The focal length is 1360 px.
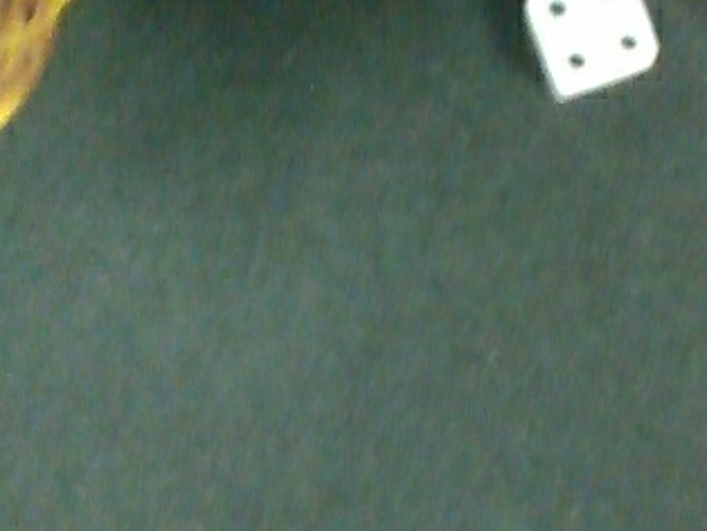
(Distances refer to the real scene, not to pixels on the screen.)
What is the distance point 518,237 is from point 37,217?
7.8cm

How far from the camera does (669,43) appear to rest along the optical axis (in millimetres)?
214

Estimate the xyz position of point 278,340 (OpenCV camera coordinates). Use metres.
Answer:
(-0.012, 0.012, 0.223)

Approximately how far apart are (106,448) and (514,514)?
67 mm

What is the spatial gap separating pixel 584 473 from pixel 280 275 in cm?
5.8

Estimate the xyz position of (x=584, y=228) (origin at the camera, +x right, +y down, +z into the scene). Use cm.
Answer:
(3.7, -0.6, 21.7)

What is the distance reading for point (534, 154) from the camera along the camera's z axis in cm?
21.7

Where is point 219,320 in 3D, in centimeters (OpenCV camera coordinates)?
(-2.2, 0.9, 22.4)

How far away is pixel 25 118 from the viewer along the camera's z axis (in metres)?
0.23

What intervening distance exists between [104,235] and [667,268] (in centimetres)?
9.1

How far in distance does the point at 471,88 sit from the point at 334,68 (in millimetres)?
22

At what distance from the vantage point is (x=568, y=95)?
0.710 feet

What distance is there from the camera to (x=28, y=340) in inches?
8.97

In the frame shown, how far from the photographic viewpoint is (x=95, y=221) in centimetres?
22.6

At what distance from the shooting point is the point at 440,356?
220 mm

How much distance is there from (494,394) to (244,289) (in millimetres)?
44

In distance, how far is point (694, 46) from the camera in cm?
21.4

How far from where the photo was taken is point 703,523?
21.7 centimetres
